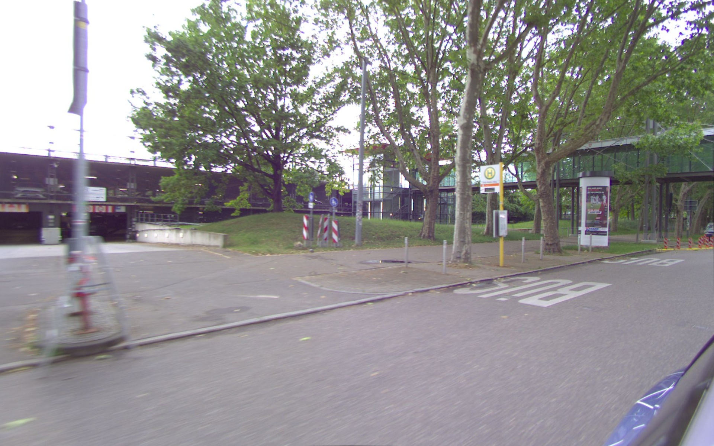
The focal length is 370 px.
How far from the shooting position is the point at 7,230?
144 feet

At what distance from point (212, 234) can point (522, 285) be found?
12815 mm

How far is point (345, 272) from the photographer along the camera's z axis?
33.1 feet

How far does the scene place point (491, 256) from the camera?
49.2 ft

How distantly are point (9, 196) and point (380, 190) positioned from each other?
3430cm

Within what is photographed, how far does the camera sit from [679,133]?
81.1 feet

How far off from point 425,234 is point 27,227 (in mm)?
52210

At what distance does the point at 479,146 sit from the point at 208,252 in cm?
2328

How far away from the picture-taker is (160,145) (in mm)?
20215

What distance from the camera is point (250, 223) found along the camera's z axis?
19.7m

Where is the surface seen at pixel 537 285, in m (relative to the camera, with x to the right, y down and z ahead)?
(4.43, 1.55, 8.83)

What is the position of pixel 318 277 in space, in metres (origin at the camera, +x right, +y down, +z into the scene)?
(-0.84, 1.41, 9.25)

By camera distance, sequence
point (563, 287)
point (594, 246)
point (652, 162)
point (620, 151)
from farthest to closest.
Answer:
point (620, 151) > point (652, 162) > point (594, 246) > point (563, 287)

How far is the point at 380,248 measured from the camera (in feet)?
55.8

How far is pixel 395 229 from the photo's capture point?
23507 mm

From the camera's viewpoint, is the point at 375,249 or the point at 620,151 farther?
the point at 620,151

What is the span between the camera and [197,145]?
22129 millimetres

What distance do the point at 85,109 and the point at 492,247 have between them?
1785 centimetres

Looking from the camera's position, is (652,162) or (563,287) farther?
(652,162)

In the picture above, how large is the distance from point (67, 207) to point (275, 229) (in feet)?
62.2

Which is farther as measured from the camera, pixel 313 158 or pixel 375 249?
pixel 313 158

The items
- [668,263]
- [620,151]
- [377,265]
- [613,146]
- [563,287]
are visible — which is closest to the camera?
[563,287]

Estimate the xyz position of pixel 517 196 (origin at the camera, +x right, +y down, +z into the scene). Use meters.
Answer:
(30.00, -3.91, 66.93)
